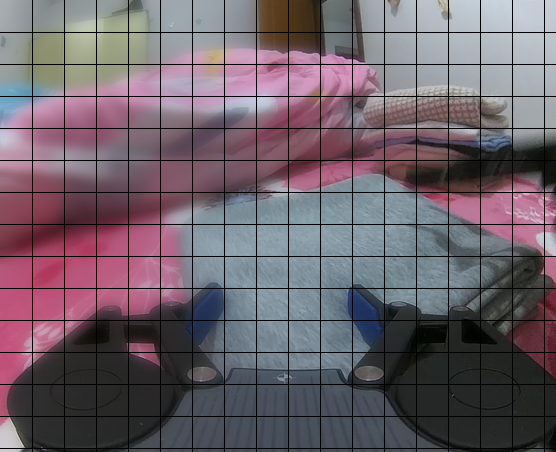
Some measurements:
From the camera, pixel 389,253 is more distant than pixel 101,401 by 135 mm.
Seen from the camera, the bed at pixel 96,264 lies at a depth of 296 mm.
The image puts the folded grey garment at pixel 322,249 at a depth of 196 mm.
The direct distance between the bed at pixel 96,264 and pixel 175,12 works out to 2986 mm.
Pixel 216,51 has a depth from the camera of 650 mm.
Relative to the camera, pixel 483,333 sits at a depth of 68 mm.
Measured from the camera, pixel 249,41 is 2484 mm away.
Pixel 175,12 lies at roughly 2115 mm from the camera.
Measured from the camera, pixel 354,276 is 163 mm away.
